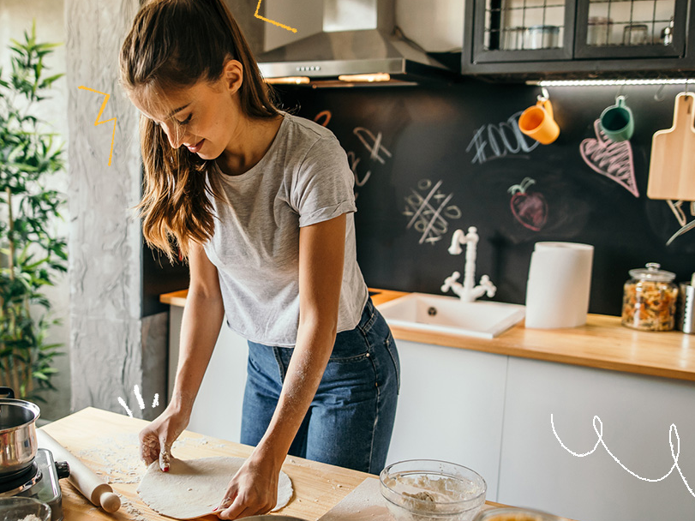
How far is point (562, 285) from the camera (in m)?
2.287
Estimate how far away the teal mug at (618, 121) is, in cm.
233.8
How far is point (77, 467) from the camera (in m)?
1.150
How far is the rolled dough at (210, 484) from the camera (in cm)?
120.0
